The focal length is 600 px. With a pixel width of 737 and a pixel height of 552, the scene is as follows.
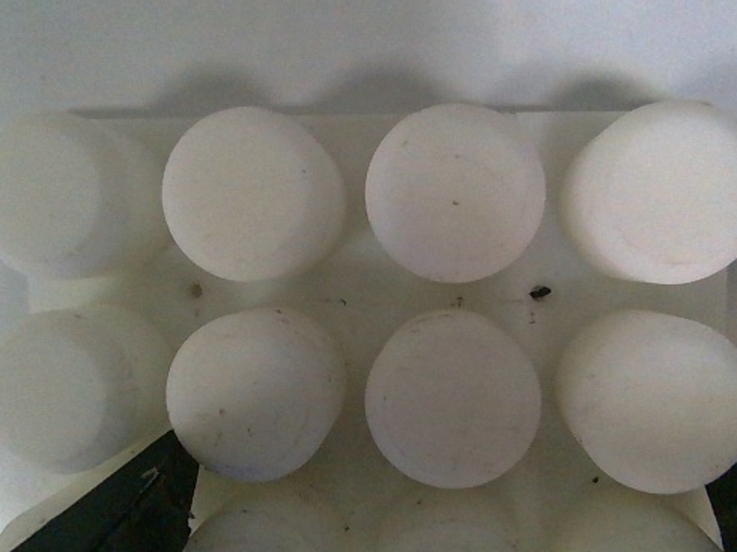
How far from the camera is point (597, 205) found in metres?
0.082

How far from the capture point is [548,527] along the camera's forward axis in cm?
9.7

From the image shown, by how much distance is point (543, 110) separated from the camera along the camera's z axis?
0.333 ft

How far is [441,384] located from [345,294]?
0.025 metres

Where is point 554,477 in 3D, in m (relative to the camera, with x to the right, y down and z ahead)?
(0.031, 0.033, 0.096)

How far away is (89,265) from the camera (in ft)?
0.301

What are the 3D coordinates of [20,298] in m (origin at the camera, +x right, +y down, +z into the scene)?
(-0.064, 0.004, 0.112)

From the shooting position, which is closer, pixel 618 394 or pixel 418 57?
pixel 618 394

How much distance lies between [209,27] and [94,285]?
0.160 feet

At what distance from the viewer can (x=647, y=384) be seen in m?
0.080

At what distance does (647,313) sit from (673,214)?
0.015 meters

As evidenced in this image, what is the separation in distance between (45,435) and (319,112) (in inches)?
2.66

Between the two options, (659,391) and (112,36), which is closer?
(659,391)

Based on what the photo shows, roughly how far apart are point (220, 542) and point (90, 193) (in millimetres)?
54

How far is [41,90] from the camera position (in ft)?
0.360

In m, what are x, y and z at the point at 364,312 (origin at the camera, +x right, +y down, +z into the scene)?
(-0.001, 0.006, 0.099)

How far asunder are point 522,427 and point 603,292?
2.8 cm

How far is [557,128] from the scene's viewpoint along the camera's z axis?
0.096 meters

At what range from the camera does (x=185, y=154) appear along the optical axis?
8.6 centimetres

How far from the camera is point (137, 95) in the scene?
0.108 metres
